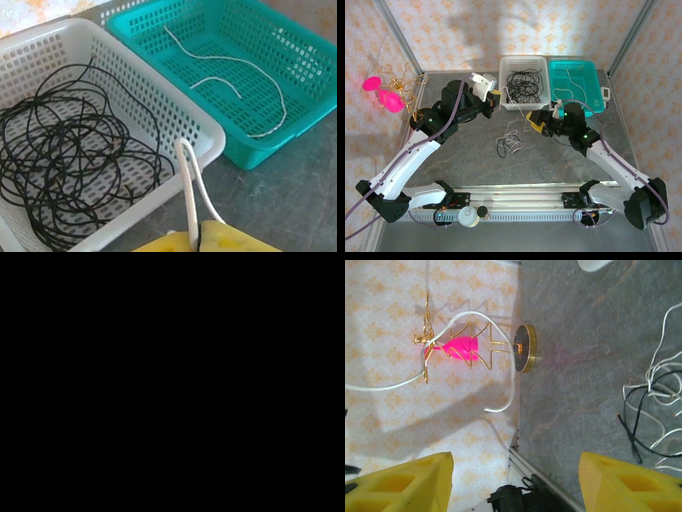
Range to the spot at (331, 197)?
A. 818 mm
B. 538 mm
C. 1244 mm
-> B. 538 mm
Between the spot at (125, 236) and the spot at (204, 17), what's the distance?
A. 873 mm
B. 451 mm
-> B. 451 mm
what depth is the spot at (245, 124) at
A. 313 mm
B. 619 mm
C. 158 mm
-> B. 619 mm
